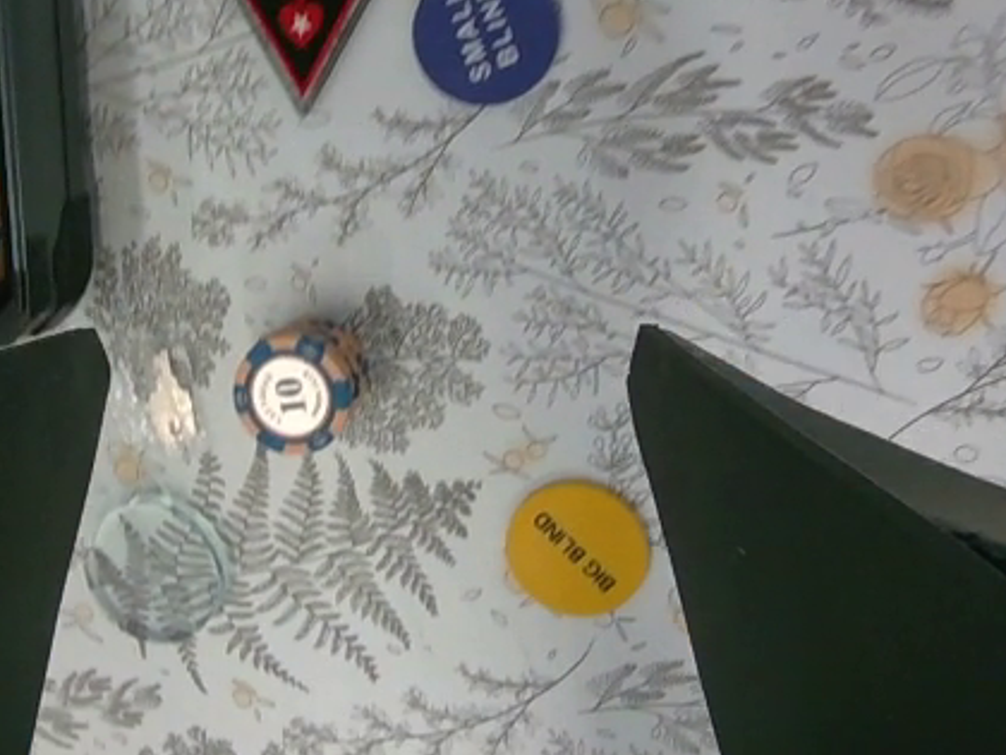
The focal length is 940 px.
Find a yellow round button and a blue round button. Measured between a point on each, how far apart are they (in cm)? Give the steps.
Yellow round button: pixel (580, 552), depth ≈ 32.1 cm
Blue round button: pixel (489, 17), depth ≈ 30.4 cm
Difference in the image plane ≈ 18.2 cm
Depth difference = 32.1 − 30.4 = 1.7 cm
Straight-line distance = √(difference in the image plane² + depth difference²) = √(18.2² + 1.7²) = 18.3 cm
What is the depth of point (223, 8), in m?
0.329
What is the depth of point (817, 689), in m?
0.087
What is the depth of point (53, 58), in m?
0.320
